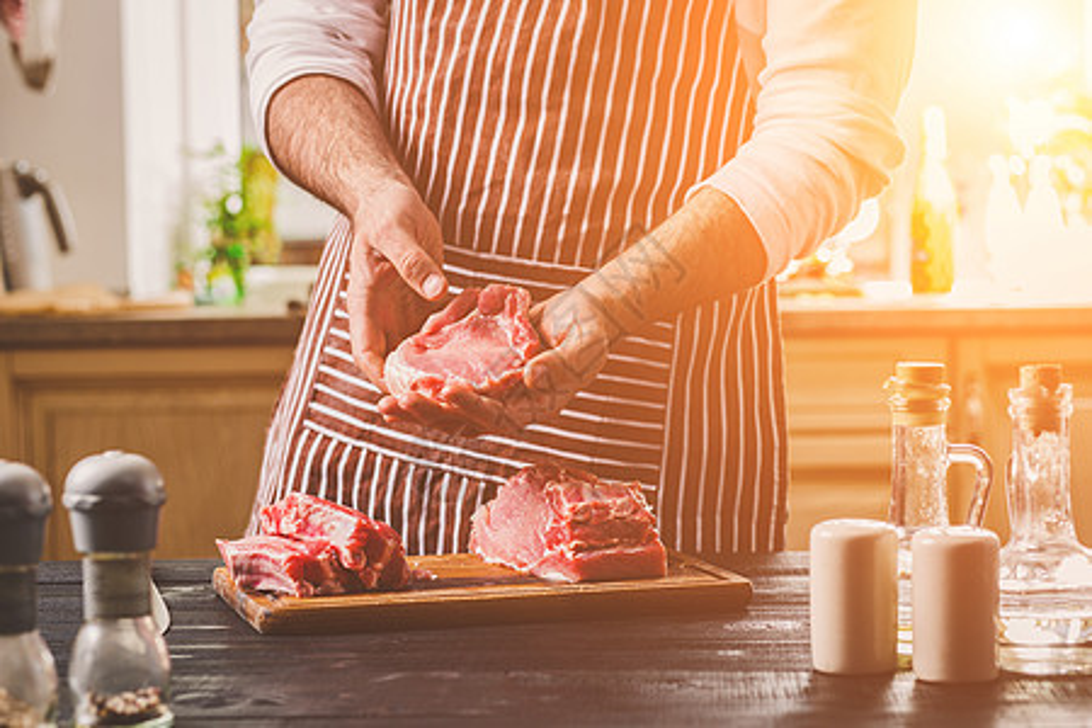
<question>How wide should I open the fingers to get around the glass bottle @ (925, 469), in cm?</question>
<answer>6.5 cm.</answer>
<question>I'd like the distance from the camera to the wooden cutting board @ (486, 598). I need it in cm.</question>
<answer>166.1 cm.</answer>
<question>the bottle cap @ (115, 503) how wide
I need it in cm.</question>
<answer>5.5 cm.</answer>
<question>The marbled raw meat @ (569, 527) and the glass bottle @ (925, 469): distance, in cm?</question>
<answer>29.6 cm.</answer>
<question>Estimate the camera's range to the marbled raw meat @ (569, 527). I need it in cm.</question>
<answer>173.2 cm.</answer>
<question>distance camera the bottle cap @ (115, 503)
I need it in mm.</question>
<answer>1327 mm.</answer>
